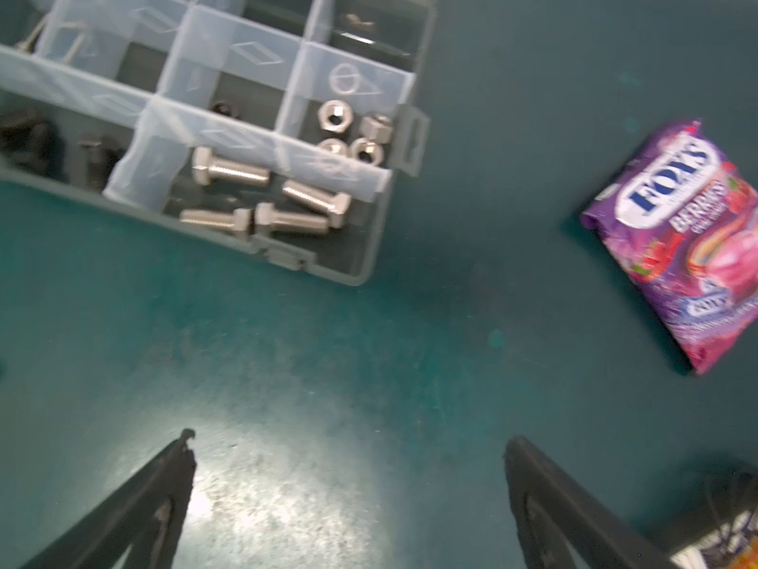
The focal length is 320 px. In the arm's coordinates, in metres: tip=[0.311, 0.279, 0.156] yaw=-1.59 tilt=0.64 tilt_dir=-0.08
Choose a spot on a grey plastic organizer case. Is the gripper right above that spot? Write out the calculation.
Grey plastic organizer case: at (127, 72)
Going straight down, the gripper lands at: (336, 383)
Offset right in the image ≈ -0.163 m
Offset up in the image ≈ 0.222 m
Image right, in the arm's axes = (cos(yaw), sin(yaw)) = (cos(-1.59), sin(-1.59)) = (-0.019, -1.000)
Image up, in the arm's axes = (-sin(yaw), cos(yaw)) = (1.000, -0.019)
Move = offset right × image right + offset up × image up = -0.163 × (-0.019, -1.000) + 0.222 × (1.000, -0.019) = (0.225, 0.159) m
Goal = tip + move = (0.311, 0.279) + (0.225, 0.159) = (0.536, 0.438) m
Distance to move = √(0.225² + 0.159²) = 0.276 m
Lined up (within 0.02 m)? 0.276 ≥ 0.02, so no
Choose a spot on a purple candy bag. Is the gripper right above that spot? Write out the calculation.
Purple candy bag: at (686, 226)
Going straight down, the gripper lands at: (336, 383)
Offset right in the image ≈ 0.261 m
Offset up in the image ≈ 0.106 m
Image right, in the arm's axes = (cos(yaw), sin(yaw)) = (cos(-1.59), sin(-1.59)) = (-0.019, -1.000)
Image up, in the arm's axes = (-sin(yaw), cos(yaw)) = (1.000, -0.019)
Move = offset right × image right + offset up × image up = 0.261 × (-0.019, -1.000) + 0.106 × (1.000, -0.019) = (0.101, -0.263) m
Goal = tip + move = (0.311, 0.279) + (0.101, -0.263) = (0.412, 0.016) m
Distance to move = √(0.101² + (-0.263)²) = 0.282 m
Lined up (within 0.02 m)? 0.282 ≥ 0.02, so no
